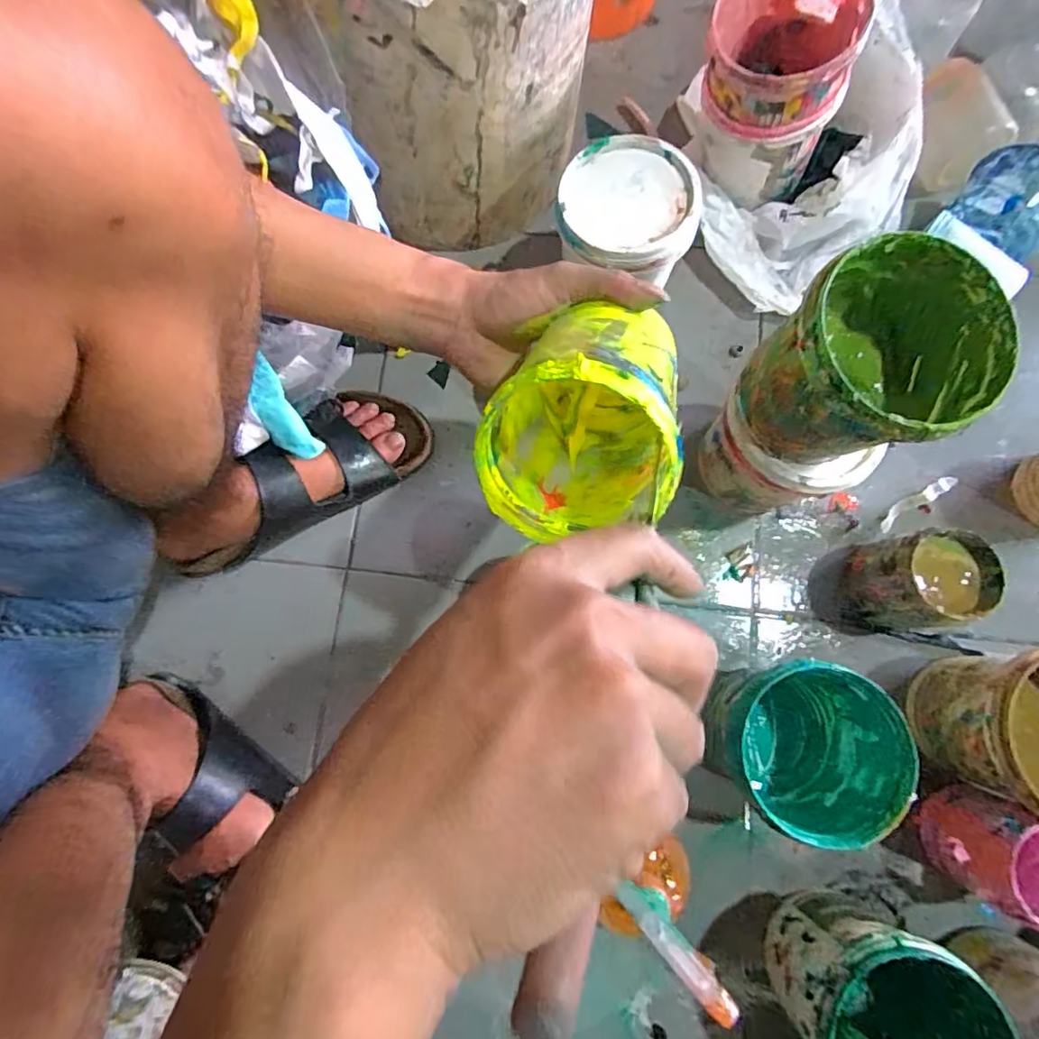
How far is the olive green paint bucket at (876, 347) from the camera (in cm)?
39.4
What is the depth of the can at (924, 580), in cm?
50.7
